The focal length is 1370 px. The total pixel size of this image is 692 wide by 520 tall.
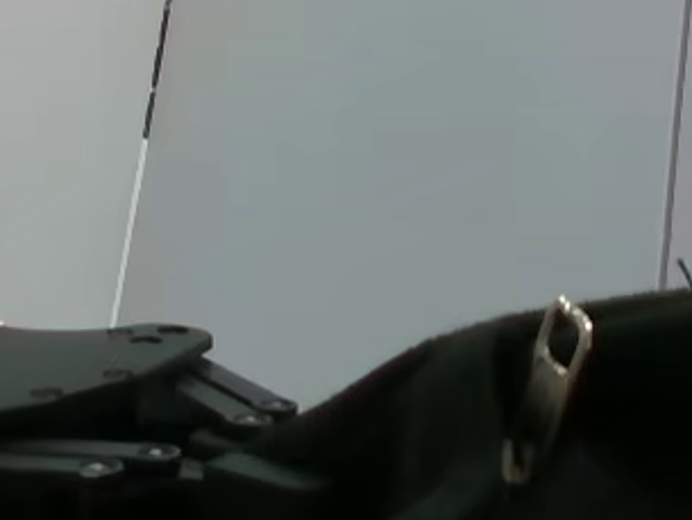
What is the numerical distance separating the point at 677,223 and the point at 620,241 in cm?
3.0

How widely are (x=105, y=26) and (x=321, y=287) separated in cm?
26.1

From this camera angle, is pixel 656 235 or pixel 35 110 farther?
pixel 35 110

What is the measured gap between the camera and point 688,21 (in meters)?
0.66

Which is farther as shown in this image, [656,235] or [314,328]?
[314,328]

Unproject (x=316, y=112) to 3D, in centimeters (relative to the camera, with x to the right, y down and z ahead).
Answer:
(-1.7, -8.8, 81.7)

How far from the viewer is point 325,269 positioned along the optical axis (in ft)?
2.54

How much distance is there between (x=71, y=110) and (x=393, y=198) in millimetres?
250

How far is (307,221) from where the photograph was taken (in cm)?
79.5

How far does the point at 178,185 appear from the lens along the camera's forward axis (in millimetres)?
886

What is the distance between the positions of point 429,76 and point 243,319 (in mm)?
179

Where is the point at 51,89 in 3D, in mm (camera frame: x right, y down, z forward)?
(-186, -108, 879)

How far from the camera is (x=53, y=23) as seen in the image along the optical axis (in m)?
0.88

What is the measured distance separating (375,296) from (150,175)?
0.23 meters

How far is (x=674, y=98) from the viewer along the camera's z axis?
0.65 metres

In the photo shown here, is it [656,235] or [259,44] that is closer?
[656,235]

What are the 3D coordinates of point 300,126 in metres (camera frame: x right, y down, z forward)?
(-0.027, -0.080, 0.823)

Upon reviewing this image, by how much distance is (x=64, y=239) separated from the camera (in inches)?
34.53

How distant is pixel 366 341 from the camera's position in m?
0.74

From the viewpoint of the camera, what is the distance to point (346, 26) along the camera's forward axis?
2.686ft

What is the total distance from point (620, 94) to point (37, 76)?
386 mm
